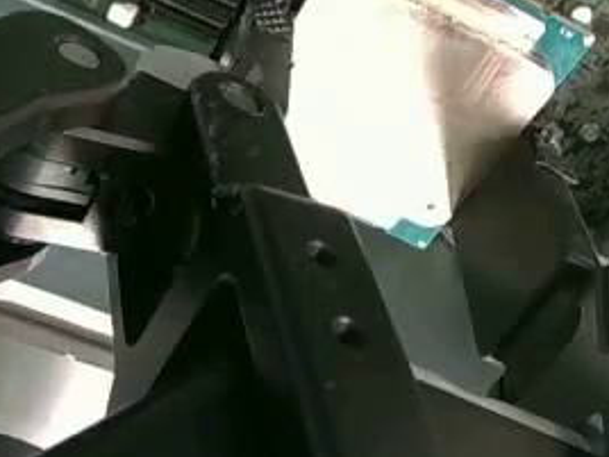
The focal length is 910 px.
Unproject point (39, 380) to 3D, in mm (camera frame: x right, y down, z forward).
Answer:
(-117, 67, 411)

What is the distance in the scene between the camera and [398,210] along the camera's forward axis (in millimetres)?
151

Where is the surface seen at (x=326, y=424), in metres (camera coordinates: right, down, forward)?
(0.002, 0.015, 0.069)

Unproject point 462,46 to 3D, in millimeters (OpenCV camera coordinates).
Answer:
(26, -30, 144)

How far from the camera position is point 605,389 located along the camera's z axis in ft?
0.326

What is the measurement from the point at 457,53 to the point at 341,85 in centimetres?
2.0

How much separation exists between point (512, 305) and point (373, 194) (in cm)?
3.3

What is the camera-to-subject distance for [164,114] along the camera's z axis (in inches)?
4.39

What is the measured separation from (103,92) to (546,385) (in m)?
0.062

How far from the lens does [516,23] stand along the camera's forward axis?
0.147 m

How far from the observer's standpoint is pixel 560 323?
0.386 ft

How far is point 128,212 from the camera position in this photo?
111 mm

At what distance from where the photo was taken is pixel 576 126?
1.186 feet

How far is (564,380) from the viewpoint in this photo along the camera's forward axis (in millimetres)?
106

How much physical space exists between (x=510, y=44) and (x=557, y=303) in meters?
0.047

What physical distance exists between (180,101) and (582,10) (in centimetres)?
24.6

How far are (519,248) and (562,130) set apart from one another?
0.797ft

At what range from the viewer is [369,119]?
14.7 cm
